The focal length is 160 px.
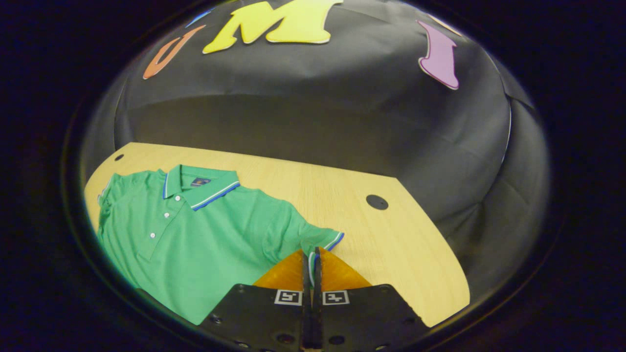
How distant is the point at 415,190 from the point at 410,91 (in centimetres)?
34.1

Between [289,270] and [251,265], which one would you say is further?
[251,265]

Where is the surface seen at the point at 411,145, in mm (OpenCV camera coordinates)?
(267, -110, 363)

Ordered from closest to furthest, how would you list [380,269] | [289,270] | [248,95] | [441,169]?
[289,270] → [380,269] → [248,95] → [441,169]

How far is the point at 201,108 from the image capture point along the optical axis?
0.280m

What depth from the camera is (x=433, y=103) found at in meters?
0.263

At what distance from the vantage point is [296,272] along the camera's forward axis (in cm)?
9.6

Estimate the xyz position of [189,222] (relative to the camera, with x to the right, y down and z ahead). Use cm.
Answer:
(-17.6, 6.7, 16.1)

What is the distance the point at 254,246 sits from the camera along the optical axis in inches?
6.62

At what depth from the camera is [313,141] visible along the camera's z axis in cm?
37.1

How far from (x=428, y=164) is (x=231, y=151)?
57.6 centimetres

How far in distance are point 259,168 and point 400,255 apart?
35.6 centimetres

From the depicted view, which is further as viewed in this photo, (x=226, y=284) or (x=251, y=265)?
(x=251, y=265)

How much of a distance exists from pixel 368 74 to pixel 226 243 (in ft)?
1.357

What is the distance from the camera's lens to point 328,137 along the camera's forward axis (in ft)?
1.194

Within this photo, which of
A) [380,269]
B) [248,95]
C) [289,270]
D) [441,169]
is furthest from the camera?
[441,169]

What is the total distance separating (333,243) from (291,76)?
1.136 ft

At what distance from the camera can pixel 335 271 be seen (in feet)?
0.318

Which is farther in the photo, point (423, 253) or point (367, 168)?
point (367, 168)

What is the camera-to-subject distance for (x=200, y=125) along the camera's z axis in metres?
0.314

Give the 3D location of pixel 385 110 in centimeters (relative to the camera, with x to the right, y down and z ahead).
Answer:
(16.3, -18.2, 30.2)

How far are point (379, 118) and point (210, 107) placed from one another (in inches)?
16.20

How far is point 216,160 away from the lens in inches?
13.75
